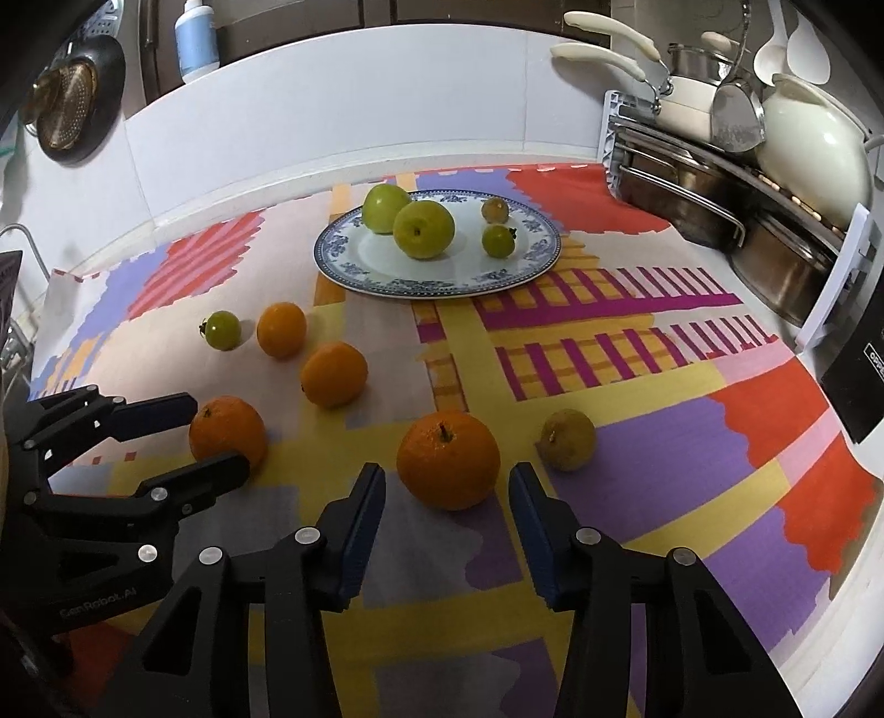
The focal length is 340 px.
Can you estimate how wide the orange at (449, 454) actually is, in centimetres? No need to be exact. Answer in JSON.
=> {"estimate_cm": 4}
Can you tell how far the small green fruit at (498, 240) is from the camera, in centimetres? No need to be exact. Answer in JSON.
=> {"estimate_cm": 25}
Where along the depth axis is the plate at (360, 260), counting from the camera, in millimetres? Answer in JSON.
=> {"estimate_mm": 271}
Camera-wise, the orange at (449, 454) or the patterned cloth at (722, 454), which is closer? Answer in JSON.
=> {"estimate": "orange"}
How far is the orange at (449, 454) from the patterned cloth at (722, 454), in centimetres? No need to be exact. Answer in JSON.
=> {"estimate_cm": 16}
